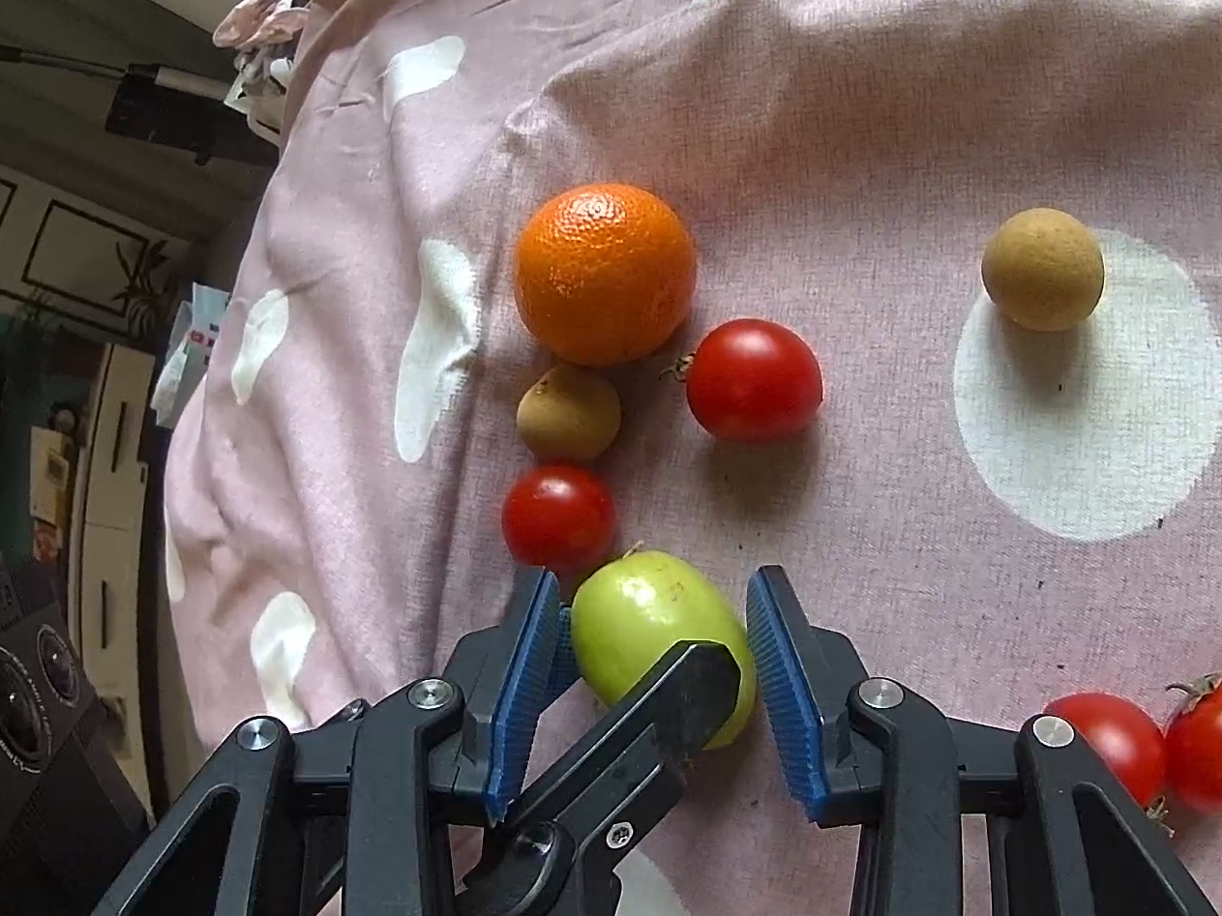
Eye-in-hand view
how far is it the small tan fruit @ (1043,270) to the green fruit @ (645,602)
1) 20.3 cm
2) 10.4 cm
2
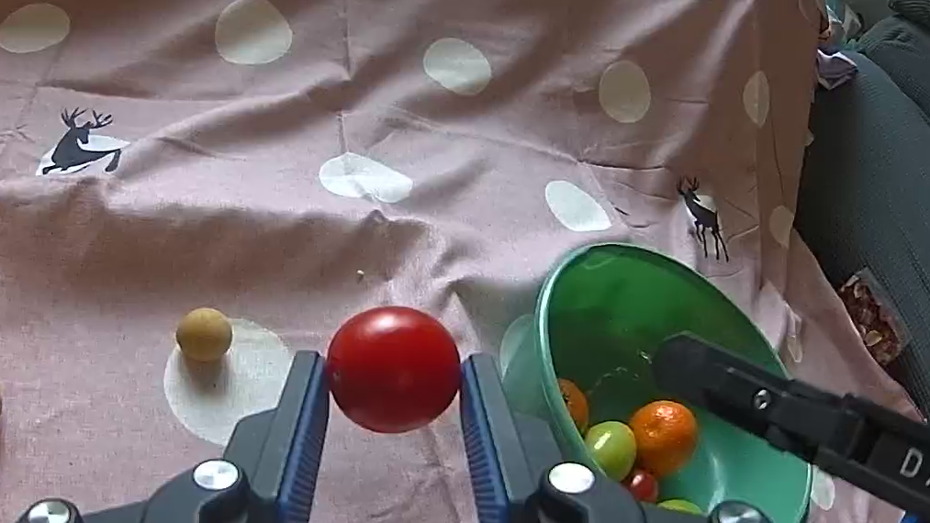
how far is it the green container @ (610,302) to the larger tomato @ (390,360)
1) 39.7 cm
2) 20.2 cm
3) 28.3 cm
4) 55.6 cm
3
